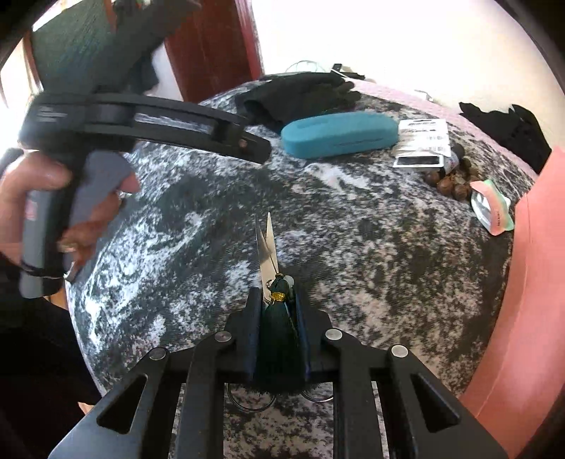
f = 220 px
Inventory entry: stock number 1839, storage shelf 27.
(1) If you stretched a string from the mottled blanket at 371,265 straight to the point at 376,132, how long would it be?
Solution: 17.2 cm
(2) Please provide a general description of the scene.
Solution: A surface with a mottled black and pale pattern holds an assortment of small items, most of them gathered towards the far side. Dark gripper jaws extend from the bottom edge around a pair of scissors, while a hand holds another dark device at the left. A large pink object stands along the right edge.
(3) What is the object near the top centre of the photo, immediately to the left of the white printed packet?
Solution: It is a rounded, teal case.
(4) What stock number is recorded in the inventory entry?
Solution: The recorded stock number is 1839.
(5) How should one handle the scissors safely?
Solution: Keep clear of the pointed blades.
